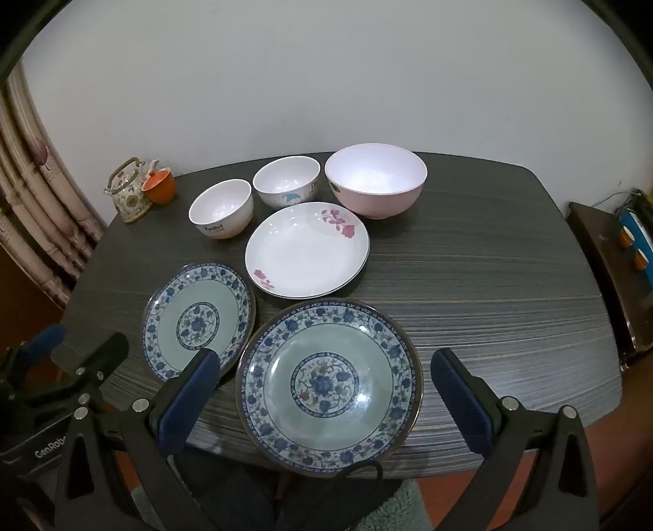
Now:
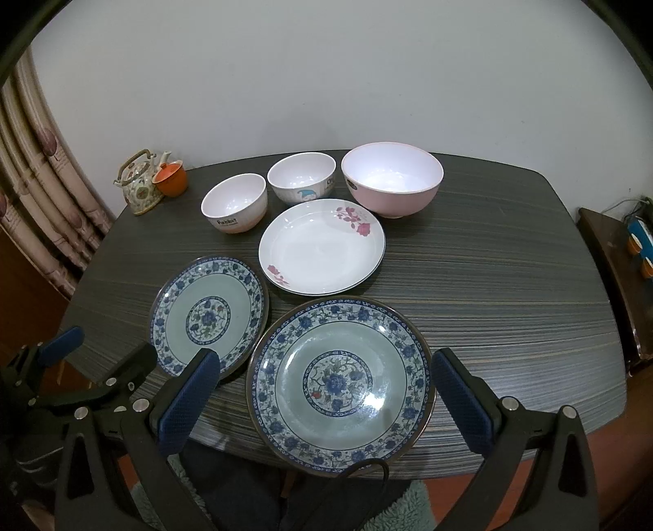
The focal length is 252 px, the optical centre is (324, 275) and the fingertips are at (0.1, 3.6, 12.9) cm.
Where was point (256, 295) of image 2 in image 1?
[243, 300]
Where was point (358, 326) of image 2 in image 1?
[344, 328]
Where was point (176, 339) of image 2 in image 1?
[167, 345]
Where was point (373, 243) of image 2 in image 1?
[357, 245]
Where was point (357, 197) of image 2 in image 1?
[341, 199]
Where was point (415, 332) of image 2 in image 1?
[400, 332]
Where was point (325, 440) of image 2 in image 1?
[313, 440]
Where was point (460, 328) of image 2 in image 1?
[447, 327]
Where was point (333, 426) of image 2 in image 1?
[321, 427]
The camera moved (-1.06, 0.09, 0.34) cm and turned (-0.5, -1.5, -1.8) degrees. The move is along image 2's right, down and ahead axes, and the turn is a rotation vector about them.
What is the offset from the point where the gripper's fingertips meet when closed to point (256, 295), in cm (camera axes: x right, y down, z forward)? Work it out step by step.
Match in image 1: (243, 300)
Lens distortion: small
Corrected for the turn = (243, 300) rotated by (0.5, 1.5, 1.8) degrees = (250, 295)
Shift in x = 250 − 256 = -6 px, too small to triangulate
Estimated depth ≈ 30.9 cm
Right of the camera ≈ -8.7 cm
Down from the camera ≈ 2.5 cm
From the fingertips = (right, down, depth) − fingertips = (-8.7, 2.5, 30.9) − (0.1, 3.6, 12.9) = (-8.8, -1.1, 18.0) cm
Is that point where the fingertips would close? no
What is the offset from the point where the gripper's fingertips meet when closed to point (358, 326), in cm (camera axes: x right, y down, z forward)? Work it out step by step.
Match in image 1: (344, 328)
Lens distortion: small
Corrected for the turn = (344, 328) rotated by (0.5, 1.5, 1.8) degrees = (349, 327)
Shift in x = 349 − 358 = -9 px, too small to triangulate
Estimated depth ≈ 27.3 cm
Right of the camera = (x − centre x) × depth / focal length = (358 − 324) × 27.3 / 252 = 3.7 cm
Down from the camera = (y − centre y) × depth / focal length = (326 − 275) × 27.3 / 252 = 5.5 cm
From the fingertips = (right, down, depth) − fingertips = (3.7, 5.5, 27.3) − (0.1, 3.6, 12.9) = (3.6, 1.9, 14.4) cm
Is that point where the fingertips would close? no
